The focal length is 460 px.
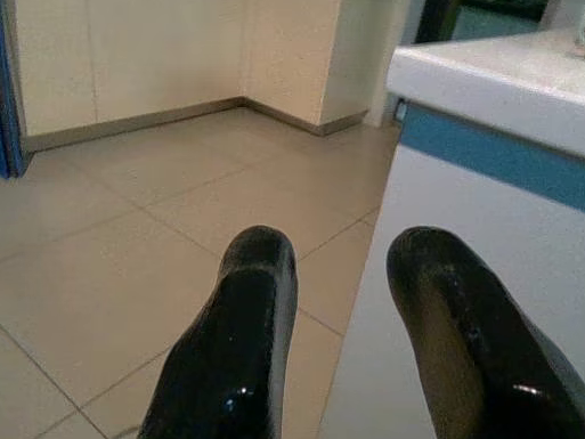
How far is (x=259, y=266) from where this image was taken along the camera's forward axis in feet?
0.265

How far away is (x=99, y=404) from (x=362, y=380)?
0.584 metres

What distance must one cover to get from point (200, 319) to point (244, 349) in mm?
11

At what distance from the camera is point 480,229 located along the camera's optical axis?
14.62 inches

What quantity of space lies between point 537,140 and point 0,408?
0.956 meters

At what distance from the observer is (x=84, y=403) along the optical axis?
86.6 centimetres

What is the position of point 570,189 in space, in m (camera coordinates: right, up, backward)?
(0.198, 0.021, -0.318)

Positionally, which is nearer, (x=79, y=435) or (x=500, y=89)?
(x=500, y=89)

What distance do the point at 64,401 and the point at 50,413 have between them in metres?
0.027

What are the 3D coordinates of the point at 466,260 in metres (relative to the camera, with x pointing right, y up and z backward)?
(0.031, -0.007, -0.081)

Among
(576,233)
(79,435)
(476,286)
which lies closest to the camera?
(476,286)

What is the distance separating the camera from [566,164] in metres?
0.315

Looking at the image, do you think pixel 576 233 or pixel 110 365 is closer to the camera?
pixel 576 233

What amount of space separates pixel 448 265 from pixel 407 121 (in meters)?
0.319

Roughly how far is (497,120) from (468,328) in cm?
30.9

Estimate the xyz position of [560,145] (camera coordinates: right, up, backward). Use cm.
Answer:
(18.7, 5.2, -31.1)

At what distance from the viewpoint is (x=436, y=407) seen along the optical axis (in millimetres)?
79

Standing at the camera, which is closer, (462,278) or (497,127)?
(462,278)

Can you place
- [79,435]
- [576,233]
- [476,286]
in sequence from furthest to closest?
1. [79,435]
2. [576,233]
3. [476,286]

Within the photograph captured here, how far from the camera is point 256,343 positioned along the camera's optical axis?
6.3cm

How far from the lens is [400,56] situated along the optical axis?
1.189 ft

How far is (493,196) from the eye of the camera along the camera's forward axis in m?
0.356

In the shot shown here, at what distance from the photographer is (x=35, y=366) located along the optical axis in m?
0.901
